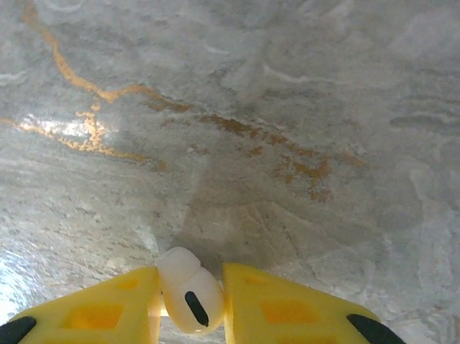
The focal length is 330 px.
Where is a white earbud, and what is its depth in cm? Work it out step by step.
Position in the image: (193, 293)
Edge pixels: (169, 250), (209, 331)
Size in pixels = sqrt((209 - 169)**2 + (331 - 250)**2) = 90 px
Physical size ~ 2.3 cm
Depth = focal length * physical size / size in pixels = 330 * 2.3 / 90 = 8.4 cm
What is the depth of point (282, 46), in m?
0.062
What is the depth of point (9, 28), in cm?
6.6
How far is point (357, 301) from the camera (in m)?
0.095
